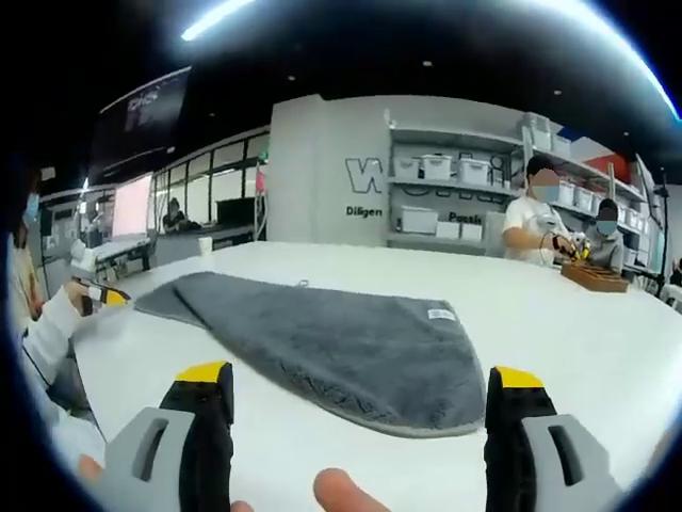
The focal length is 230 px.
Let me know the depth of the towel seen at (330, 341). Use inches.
12.2

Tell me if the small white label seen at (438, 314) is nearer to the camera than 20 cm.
no

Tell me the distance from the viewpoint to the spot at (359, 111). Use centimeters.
250.2

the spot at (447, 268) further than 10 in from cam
yes

